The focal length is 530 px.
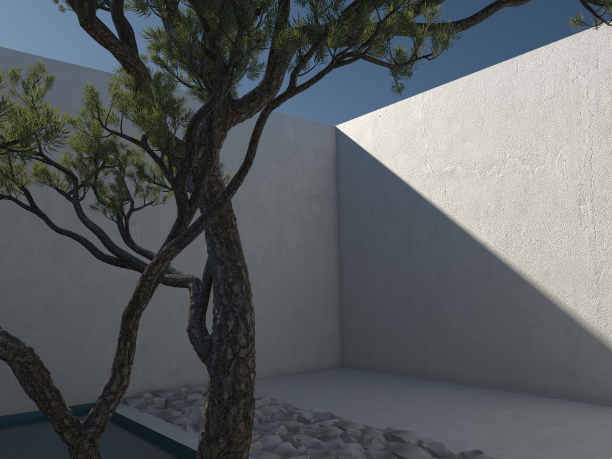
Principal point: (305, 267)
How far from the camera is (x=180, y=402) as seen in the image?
13.5ft

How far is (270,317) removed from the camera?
540cm

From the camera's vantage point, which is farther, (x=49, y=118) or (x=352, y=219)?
(x=352, y=219)

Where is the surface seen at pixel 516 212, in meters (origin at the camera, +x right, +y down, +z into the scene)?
(1.73, -0.46, 4.35)

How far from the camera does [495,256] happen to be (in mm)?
4489

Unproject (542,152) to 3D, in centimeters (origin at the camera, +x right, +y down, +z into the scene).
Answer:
(187, -92, 418)

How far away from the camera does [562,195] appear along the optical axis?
4052 millimetres

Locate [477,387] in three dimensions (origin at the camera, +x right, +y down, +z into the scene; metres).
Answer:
(1.47, 1.03, 4.54)

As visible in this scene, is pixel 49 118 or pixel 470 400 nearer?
pixel 49 118

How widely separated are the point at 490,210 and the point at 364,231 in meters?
1.52

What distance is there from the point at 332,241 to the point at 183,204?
4.75m

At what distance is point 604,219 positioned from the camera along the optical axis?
3818 mm

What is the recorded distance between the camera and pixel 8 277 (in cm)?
394

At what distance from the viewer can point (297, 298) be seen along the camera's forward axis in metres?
5.63

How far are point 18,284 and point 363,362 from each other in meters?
3.39

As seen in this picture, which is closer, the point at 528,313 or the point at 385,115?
the point at 528,313

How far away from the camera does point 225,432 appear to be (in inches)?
63.6

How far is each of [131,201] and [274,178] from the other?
345 centimetres

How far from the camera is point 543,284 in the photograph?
4.16 meters

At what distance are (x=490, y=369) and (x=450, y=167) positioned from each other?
1.83 m

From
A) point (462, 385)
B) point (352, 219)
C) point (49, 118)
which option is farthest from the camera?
point (352, 219)

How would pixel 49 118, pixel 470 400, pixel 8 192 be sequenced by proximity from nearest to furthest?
1. pixel 49 118
2. pixel 8 192
3. pixel 470 400

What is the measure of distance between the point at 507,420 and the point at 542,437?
40cm
